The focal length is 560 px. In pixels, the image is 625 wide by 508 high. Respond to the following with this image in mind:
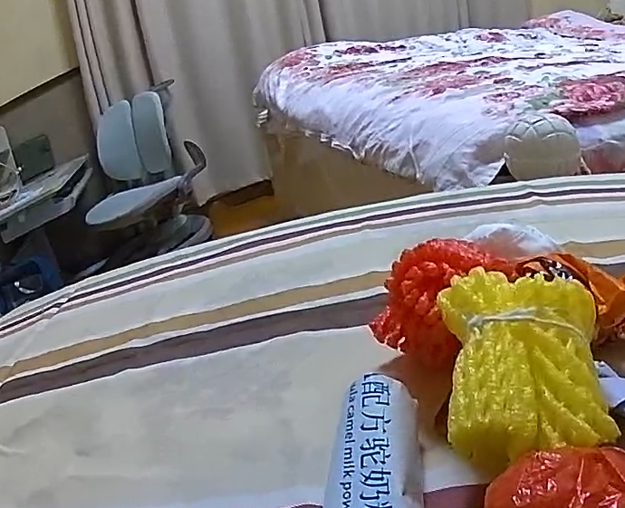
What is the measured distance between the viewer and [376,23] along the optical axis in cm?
288.6

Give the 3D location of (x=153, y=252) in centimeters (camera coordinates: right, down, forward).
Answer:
(-72.7, -4.0, 247.8)

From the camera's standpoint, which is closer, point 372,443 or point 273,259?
point 372,443

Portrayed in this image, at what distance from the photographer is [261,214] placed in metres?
2.74

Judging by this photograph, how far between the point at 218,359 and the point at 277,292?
7.3 centimetres

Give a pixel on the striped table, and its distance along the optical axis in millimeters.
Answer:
(100, 451), 263 millimeters

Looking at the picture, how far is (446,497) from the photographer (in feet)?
0.56

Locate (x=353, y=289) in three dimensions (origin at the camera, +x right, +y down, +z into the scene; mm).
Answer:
(25, 21, 336)

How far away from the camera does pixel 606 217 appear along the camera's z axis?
341 mm

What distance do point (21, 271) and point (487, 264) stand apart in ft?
6.82

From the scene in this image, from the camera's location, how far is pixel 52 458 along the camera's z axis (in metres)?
0.27

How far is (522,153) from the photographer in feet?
2.05

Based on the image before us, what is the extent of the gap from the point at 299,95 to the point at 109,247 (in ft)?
5.34

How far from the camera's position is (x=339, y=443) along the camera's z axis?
182mm

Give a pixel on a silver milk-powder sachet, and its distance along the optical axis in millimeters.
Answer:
(372, 505), 157 millimeters

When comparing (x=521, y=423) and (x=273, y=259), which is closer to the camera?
(x=521, y=423)

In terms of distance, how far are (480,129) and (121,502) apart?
0.63m

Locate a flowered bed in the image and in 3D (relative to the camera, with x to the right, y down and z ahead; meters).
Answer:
(581, 88), at (0.383, -0.276, 0.760)

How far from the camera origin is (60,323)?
0.46m

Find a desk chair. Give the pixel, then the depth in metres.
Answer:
(142, 179), 2.531 metres

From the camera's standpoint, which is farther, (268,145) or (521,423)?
(268,145)
